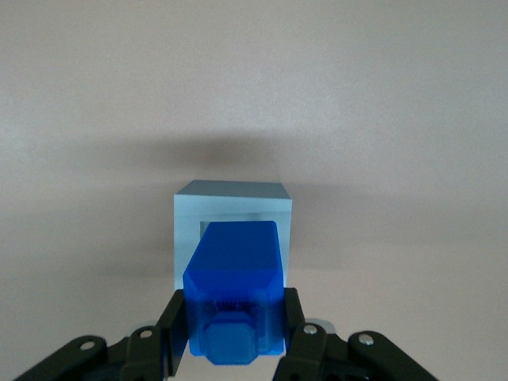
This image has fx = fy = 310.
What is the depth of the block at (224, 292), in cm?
13.8
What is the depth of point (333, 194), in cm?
31.8
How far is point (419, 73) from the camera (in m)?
0.300
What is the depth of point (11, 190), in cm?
31.0
